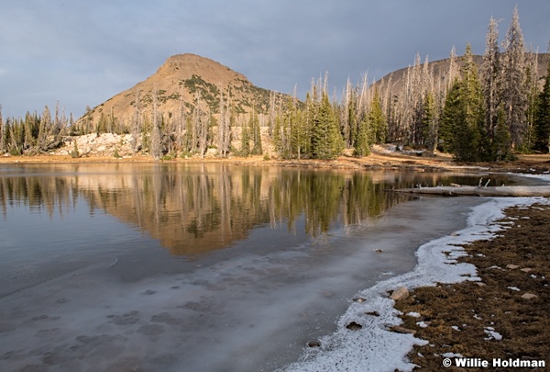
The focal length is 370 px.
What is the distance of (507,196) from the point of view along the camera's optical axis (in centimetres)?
2767

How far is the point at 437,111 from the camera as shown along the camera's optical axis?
247 feet

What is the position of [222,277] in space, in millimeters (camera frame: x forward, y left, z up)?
(11062, 1595, -2775)

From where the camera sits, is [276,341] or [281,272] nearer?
[276,341]

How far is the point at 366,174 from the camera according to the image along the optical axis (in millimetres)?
51562

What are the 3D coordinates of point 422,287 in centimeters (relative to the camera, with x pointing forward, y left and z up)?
(968, -390, -267)

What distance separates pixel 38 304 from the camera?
9156 mm

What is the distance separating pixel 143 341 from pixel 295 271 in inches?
216

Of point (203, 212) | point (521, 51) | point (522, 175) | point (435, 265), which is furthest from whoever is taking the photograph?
point (521, 51)

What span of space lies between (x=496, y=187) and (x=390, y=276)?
23.3 m

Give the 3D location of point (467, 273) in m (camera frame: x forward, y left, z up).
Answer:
(10.59, -5.57, -2.52)

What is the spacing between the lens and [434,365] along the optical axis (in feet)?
19.6

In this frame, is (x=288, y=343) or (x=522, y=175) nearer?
(x=288, y=343)

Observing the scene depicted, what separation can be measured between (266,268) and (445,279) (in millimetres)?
5355

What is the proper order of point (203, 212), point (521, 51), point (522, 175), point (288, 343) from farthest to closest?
point (521, 51) > point (522, 175) > point (203, 212) > point (288, 343)

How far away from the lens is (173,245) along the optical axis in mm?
14859

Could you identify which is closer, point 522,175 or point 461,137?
point 522,175

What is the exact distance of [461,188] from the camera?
29578 mm

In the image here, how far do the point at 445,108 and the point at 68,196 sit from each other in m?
71.6

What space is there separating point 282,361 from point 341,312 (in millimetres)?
2435

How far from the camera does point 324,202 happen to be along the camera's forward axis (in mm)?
26547

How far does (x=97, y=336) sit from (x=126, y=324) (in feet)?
2.17

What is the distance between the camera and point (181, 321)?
320 inches
